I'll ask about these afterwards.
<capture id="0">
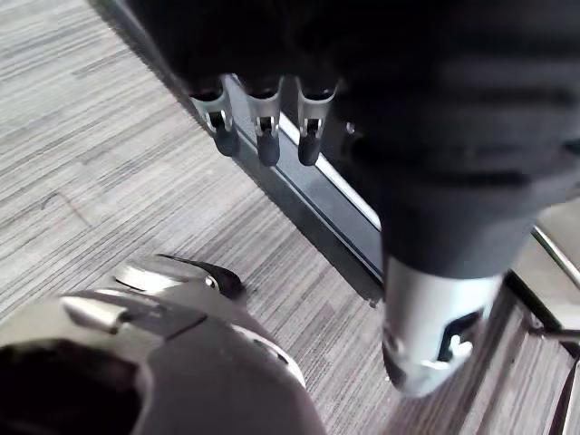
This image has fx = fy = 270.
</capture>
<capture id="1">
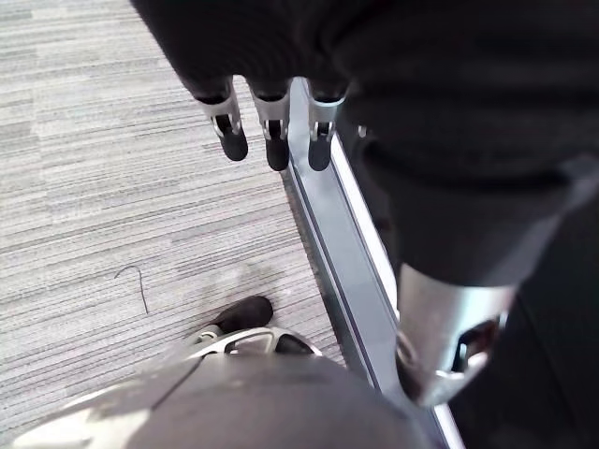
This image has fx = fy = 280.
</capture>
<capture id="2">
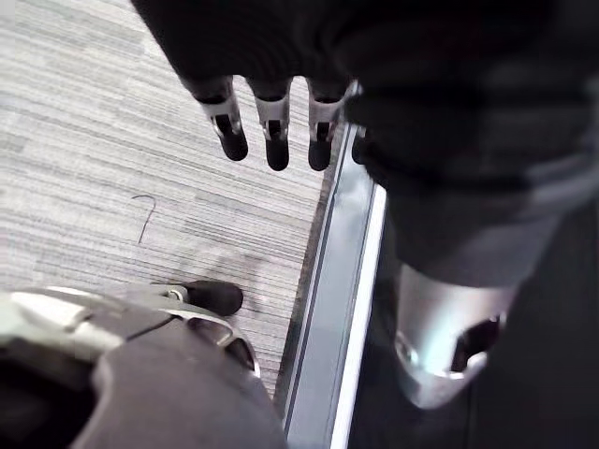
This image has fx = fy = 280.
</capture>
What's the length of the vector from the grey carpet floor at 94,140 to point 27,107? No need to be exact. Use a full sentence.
The distance separating the grey carpet floor at 94,140 and point 27,107 is roughly 13 cm.
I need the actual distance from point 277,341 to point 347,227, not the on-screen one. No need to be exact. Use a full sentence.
Measured in 3D, the distance from point 277,341 to point 347,227 is 27 cm.
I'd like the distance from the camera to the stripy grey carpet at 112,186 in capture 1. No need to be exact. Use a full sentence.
The range from the camera to the stripy grey carpet at 112,186 in capture 1 is 58 cm.
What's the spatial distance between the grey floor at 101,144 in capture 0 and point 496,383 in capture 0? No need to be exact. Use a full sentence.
From the grey floor at 101,144 in capture 0 to point 496,383 in capture 0 it is 112 cm.
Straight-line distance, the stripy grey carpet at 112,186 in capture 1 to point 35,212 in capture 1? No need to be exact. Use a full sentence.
As the crow flies, the stripy grey carpet at 112,186 in capture 1 to point 35,212 in capture 1 is 14 cm.
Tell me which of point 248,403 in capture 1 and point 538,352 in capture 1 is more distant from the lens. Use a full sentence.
Between point 248,403 in capture 1 and point 538,352 in capture 1, the more distant from the lens is point 538,352 in capture 1.
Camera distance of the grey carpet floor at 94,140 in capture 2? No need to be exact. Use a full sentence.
Measured from the camera, the grey carpet floor at 94,140 in capture 2 is 56 cm away.
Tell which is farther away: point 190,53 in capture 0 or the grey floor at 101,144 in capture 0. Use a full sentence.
Given point 190,53 in capture 0 and the grey floor at 101,144 in capture 0, the farther one from the lens is the grey floor at 101,144 in capture 0.
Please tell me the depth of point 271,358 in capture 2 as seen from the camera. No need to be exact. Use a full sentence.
The photo places point 271,358 in capture 2 at a depth of 56 cm.
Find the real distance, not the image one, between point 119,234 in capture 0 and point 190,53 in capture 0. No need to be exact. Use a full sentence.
The segment joining point 119,234 in capture 0 and point 190,53 in capture 0 has a length of 59 cm.
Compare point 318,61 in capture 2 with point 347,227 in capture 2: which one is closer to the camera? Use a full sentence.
Of point 318,61 in capture 2 and point 347,227 in capture 2, the lower depth value goes to point 318,61 in capture 2.
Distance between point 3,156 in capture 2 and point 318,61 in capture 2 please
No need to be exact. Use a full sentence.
The Euclidean distance from point 3,156 in capture 2 to point 318,61 in capture 2 measures 72 cm.
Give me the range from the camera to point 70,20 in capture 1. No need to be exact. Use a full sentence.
From where the picture was taken, point 70,20 in capture 1 is about 66 cm away.
